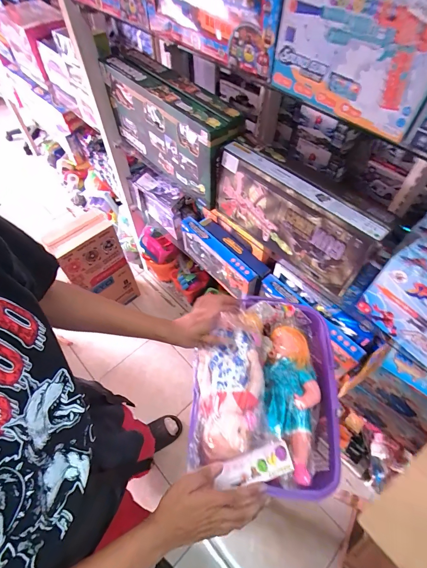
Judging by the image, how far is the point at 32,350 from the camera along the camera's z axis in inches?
12.57

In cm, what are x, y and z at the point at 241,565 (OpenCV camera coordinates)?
(10.7, 106.1, 114.1)

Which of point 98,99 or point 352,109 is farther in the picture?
point 98,99

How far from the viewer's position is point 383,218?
0.628 metres

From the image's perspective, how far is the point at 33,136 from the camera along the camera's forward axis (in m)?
2.193

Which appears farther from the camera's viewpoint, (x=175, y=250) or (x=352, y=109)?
(x=175, y=250)

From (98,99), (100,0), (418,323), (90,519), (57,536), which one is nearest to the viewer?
(57,536)

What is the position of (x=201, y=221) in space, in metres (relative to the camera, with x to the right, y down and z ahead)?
(-0.045, -0.231, 1.125)

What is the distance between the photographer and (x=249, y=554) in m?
1.147

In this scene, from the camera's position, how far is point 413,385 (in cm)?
66.7

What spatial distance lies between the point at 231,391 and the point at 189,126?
644 millimetres

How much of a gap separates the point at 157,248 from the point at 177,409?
766 millimetres

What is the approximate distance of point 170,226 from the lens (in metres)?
1.252

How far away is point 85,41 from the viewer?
2.921 ft

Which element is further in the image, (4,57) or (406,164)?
(4,57)

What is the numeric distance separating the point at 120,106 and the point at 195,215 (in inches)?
17.07

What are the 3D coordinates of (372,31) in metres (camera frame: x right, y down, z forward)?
(0.202, -0.322, 0.387)

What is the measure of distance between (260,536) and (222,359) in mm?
988

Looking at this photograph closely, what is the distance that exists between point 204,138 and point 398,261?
523 mm

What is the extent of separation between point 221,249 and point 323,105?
1.948 feet

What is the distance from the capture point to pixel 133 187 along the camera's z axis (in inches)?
50.95

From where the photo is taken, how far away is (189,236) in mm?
1133

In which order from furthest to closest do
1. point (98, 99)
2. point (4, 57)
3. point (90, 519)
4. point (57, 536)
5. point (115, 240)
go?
point (4, 57) > point (115, 240) > point (98, 99) > point (90, 519) > point (57, 536)
